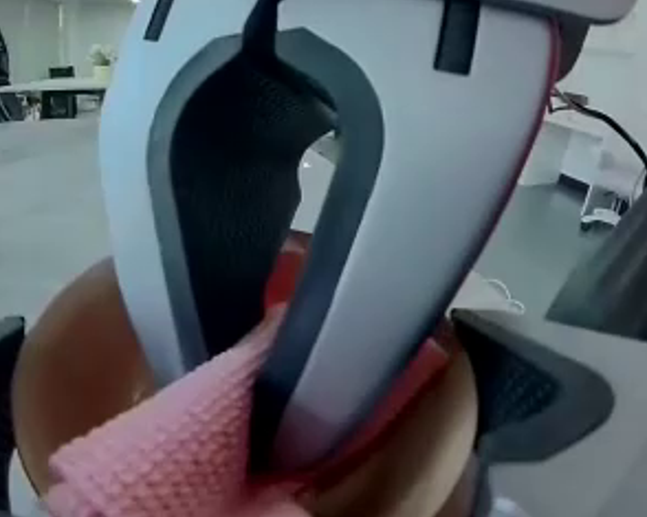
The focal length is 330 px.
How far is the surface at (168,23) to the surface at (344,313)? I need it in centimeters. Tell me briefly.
Estimated: 9.4 centimetres.

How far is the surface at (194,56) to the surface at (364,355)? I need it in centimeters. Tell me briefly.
Estimated: 8.8 centimetres.

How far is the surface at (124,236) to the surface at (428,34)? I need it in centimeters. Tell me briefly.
Estimated: 9.7 centimetres.

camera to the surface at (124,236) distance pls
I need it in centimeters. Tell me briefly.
The camera is 8.8 centimetres from the surface at (124,236).

